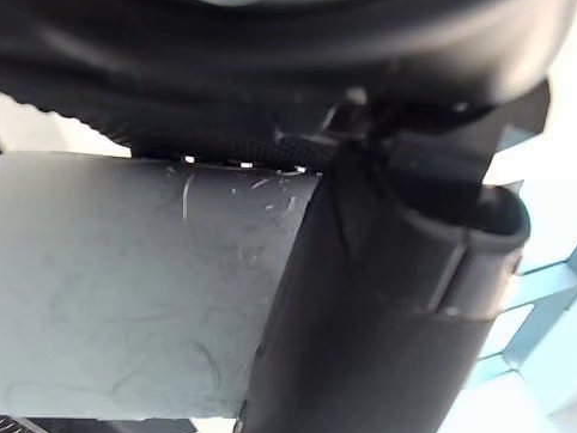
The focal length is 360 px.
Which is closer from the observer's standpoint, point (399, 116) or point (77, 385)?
point (399, 116)

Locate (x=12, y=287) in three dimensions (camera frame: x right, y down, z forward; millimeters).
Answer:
(-56, 14, 72)

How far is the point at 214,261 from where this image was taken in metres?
0.076

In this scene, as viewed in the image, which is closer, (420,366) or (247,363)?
(420,366)

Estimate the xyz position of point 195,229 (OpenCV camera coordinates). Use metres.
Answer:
(-0.020, 0.003, 0.077)

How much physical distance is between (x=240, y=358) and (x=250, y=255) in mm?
22

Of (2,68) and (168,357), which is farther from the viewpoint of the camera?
(168,357)

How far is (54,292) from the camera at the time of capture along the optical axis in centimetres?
7.2

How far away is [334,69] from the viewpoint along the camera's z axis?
4.6 cm

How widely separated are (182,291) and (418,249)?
0.158 feet

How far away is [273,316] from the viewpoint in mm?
66

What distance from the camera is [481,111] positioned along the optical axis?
0.164 feet

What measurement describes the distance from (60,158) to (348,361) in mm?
77

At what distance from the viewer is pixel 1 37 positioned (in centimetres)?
4.6

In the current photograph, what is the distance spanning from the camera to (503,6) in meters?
0.040

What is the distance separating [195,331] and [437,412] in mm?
47

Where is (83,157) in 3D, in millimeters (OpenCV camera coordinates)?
(-48, -14, 86)

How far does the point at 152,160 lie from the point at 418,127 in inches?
2.40

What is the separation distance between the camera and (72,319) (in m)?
0.072

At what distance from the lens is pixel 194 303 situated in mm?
74
